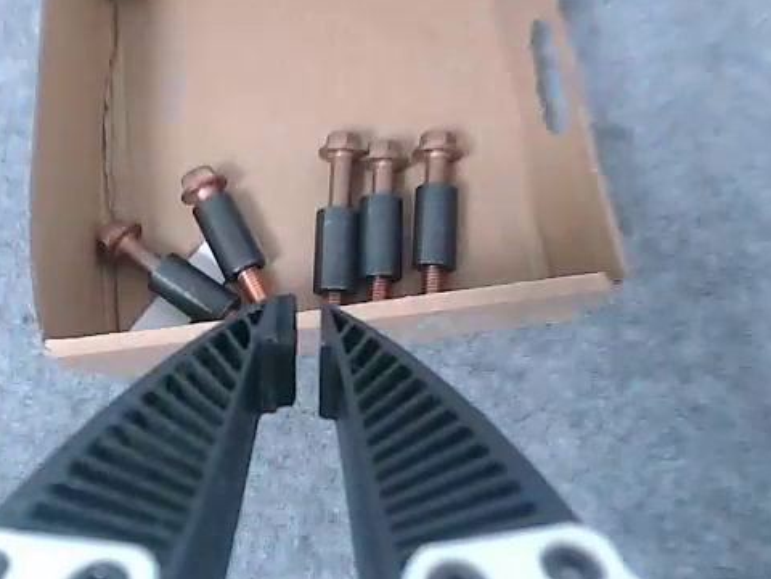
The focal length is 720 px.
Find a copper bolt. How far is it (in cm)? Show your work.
Pixel: (121, 245)
Endpoints: (125, 259), (135, 222)
Span in the image = sqrt((135 - 125)**2 + (259 - 222)**2) = 38 px
Physical span ~ 1.6 cm
Distance = focal length * physical span / span in the image = 720 * 1.6 / 38 = 30.3 cm
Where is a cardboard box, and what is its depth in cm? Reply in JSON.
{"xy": [238, 12], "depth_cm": 34.6}
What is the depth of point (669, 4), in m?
0.341
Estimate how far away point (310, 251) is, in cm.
30.9
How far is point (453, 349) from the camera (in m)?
0.295
